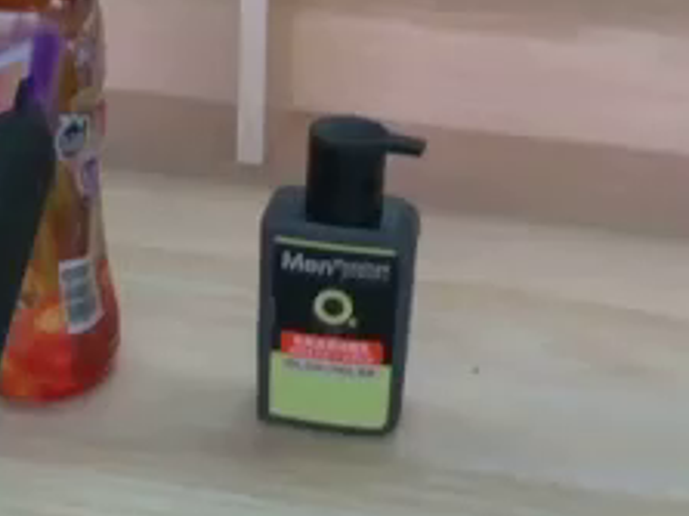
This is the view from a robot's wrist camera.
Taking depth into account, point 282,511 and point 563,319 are 19.7cm apart.
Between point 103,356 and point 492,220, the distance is 26.3cm.
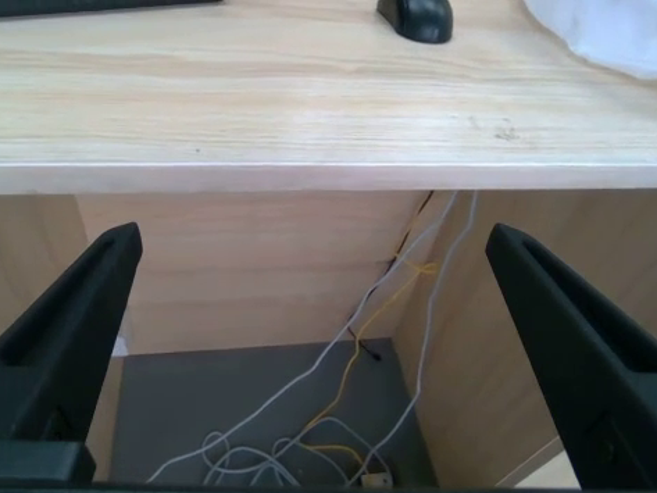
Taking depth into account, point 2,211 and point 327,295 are 75.3cm apart.
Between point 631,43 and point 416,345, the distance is 88.8cm.
